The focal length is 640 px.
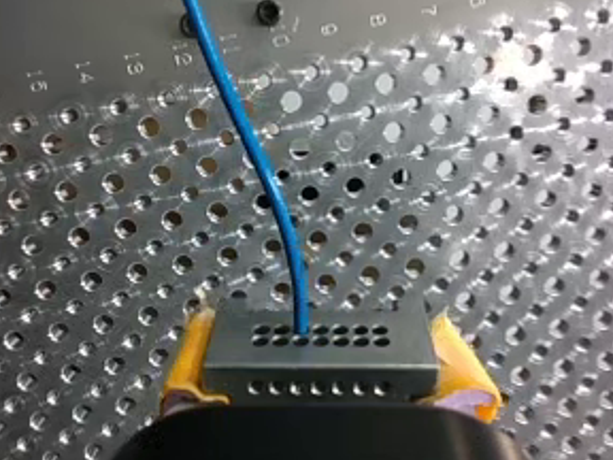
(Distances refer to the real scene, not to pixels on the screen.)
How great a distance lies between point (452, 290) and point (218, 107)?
0.424 feet

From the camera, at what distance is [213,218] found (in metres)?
0.28

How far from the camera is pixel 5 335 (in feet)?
0.93

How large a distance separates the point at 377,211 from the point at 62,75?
14.1 cm

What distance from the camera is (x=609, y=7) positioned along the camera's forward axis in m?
0.26

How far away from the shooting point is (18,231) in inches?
10.79

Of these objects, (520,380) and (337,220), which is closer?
(337,220)

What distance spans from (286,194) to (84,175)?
0.09m

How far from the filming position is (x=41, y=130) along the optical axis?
10.46 inches

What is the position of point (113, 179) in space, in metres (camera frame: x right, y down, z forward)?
(-0.082, -0.021, 0.274)

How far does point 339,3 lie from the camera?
0.849 feet

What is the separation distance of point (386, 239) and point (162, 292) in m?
0.10

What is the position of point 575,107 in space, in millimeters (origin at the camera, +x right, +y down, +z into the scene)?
(113, -51, 270)

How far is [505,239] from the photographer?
0.28 meters

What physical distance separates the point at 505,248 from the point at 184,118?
0.15 m

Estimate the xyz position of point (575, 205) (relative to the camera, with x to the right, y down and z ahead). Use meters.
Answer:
(0.117, -0.011, 0.279)

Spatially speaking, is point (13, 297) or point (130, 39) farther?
point (13, 297)

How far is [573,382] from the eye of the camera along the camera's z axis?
0.30 m

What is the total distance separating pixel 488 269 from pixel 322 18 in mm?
129

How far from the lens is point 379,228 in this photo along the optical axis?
27.8 cm

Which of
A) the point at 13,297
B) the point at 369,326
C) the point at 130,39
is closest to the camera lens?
the point at 369,326

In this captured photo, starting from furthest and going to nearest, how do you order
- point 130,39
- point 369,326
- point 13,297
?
point 13,297 → point 130,39 → point 369,326
